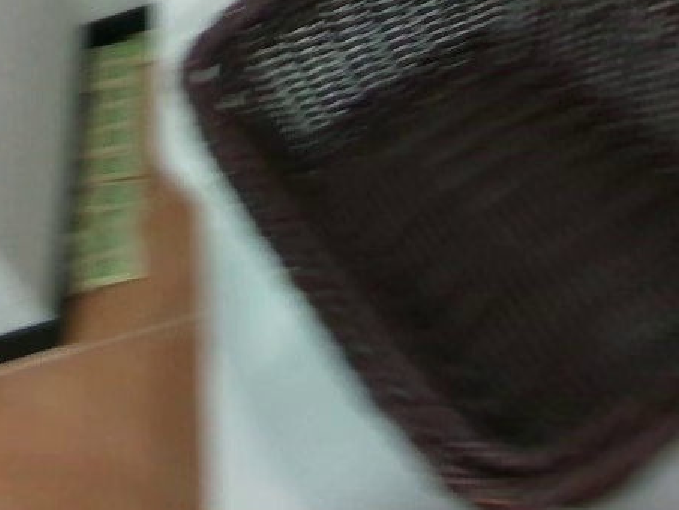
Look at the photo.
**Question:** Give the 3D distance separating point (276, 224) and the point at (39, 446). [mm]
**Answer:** About 888 millimeters

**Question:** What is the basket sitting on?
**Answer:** A white surface.

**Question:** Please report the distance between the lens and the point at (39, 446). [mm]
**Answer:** About 1154 millimeters

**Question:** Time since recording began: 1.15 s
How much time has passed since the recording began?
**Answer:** 1.15 seconds have passed since the recording began.

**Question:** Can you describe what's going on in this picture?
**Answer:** A blurry close-up shows a dark brown woven basket with a thick rim, and nothing is plainly visible inside it. It rests on a white surface, with an orange-brown floor off to the left. A patterned green strip and some black-edged pale shapes can be seen in the background.

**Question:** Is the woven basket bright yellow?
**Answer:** No, it's dark brown.

